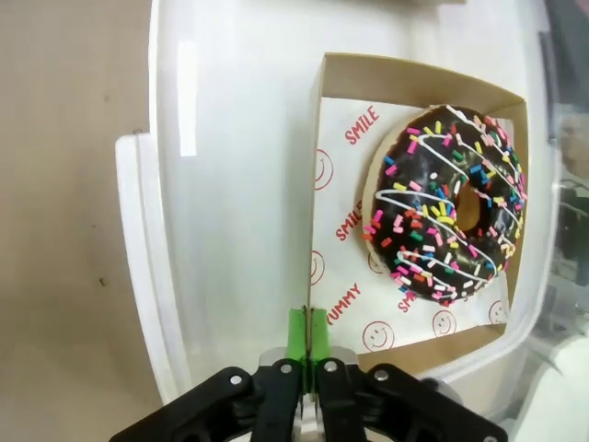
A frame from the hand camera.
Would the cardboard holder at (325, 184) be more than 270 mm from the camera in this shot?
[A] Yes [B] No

B

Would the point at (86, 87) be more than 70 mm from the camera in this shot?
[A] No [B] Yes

B

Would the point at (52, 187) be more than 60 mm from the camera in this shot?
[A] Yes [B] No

A

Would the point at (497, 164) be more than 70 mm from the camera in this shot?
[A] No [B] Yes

B

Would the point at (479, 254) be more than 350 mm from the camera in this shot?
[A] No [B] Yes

A

